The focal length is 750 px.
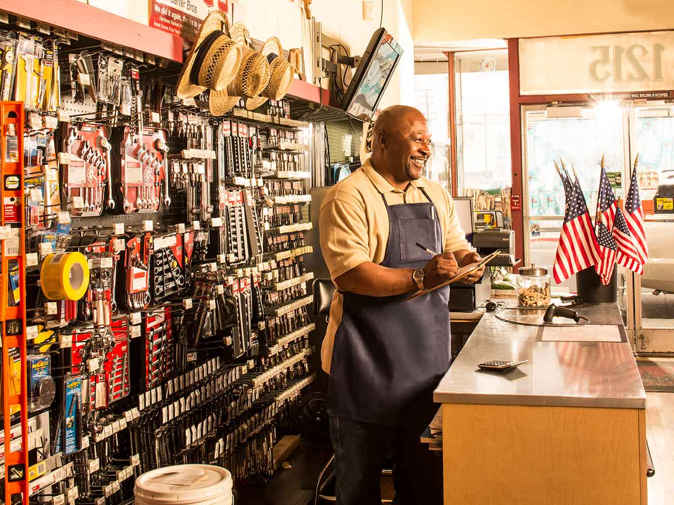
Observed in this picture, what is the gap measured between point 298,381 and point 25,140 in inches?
115

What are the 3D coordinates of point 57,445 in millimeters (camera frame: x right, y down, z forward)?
(-987, 683, 2647)

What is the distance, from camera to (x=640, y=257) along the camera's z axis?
4191 mm

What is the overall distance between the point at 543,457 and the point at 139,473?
5.76ft

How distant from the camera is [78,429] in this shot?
8.89ft

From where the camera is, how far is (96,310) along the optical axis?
110 inches

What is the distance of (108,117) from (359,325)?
4.15 feet

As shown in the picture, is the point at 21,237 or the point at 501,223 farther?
the point at 501,223

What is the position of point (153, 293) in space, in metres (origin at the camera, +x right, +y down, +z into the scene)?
(-0.79, 0.18, 3.22)

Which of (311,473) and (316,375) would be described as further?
(316,375)

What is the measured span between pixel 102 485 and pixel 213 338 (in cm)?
101

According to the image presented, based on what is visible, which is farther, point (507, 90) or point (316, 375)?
point (507, 90)

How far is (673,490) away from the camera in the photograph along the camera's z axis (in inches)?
162

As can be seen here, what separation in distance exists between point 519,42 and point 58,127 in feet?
19.9

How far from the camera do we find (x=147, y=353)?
315cm

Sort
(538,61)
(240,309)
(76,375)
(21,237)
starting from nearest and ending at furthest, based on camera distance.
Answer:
(21,237)
(76,375)
(240,309)
(538,61)

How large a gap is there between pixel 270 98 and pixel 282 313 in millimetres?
1341

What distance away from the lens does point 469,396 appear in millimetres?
2369

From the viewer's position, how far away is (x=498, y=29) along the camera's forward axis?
769cm

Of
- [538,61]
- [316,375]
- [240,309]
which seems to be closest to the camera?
[240,309]

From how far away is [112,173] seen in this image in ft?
9.71

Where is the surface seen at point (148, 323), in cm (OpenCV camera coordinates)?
(-79, 30, 316)

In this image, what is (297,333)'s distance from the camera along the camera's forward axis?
4.82 metres
